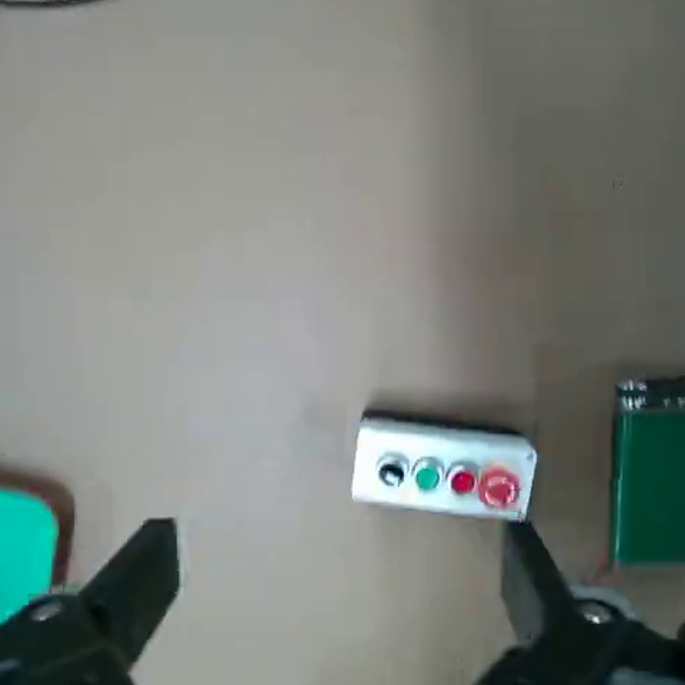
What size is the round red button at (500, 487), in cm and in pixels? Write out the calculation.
Actual size ≈ 3.8 cm
Opposite edges: (478, 487), (520, 487)
Apparent size = 520 − 478 = 42 px
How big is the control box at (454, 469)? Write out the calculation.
Actual size ≈ 16.9 cm
Opposite edges: (356, 456), (533, 480)
Apparent size = √((533 − 356)² + (480 − 456)²) = 179 px
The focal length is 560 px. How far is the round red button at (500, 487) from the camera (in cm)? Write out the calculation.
Depth = focal length × actual size ÷ apparent size = 560 × 3.8 ÷ 42 = 50.7 cm
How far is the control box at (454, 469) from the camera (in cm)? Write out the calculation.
Depth = focal length × actual size ÷ apparent size = 560 × 16.9 ÷ 179 = 52.9 cm
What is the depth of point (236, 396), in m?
0.585
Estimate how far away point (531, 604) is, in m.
0.116
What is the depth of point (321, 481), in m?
0.600
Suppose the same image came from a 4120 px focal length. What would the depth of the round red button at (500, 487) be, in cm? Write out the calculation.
Depth = focal length × actual size ÷ apparent size = 4120 × 3.8 ÷ 42 = 372.8 cm
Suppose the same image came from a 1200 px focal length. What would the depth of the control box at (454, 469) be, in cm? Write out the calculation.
Depth = focal length × actual size ÷ apparent size = 1200 × 16.9 ÷ 179 = 113.3 cm
